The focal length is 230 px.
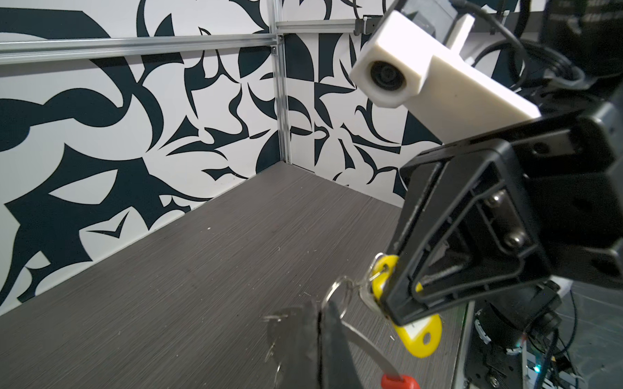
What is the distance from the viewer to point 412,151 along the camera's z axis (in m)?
0.674

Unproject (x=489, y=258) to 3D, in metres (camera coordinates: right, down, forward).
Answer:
(0.091, 0.031, 0.117)

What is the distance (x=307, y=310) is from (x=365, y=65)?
0.107m

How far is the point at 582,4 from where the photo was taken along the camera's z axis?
10.8cm

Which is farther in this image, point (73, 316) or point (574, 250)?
point (73, 316)

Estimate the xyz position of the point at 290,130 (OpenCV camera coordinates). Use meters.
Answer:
(-0.086, -0.248, 0.944)

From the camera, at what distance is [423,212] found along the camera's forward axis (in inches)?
4.53

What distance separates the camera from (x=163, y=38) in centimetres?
52.4

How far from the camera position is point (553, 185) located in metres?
0.097

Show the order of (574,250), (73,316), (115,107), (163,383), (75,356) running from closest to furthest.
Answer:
(574,250) < (163,383) < (75,356) < (73,316) < (115,107)

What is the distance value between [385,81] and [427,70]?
0.066 ft

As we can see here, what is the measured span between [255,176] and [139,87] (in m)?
0.421

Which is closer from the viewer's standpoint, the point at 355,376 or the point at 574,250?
the point at 355,376

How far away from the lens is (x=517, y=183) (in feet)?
0.340

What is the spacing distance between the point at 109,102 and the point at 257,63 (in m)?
0.433

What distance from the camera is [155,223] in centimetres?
67.1

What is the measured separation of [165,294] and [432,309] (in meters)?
0.540

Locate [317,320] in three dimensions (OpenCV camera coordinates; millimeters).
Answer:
(2, 42, 86)

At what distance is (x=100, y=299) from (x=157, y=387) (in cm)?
23.9

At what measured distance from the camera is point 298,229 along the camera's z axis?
2.085 ft

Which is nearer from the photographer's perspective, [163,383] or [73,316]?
[163,383]

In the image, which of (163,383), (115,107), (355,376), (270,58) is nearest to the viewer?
(355,376)

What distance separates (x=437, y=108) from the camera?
126mm
